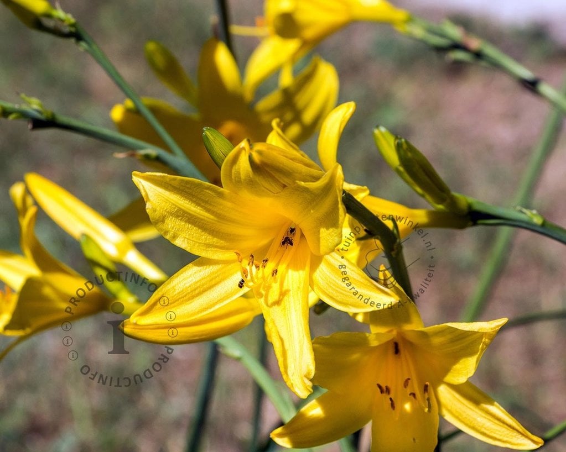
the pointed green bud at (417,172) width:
0.010 meters
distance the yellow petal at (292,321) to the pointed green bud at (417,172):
0.066 meters
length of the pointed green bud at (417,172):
0.042 meters
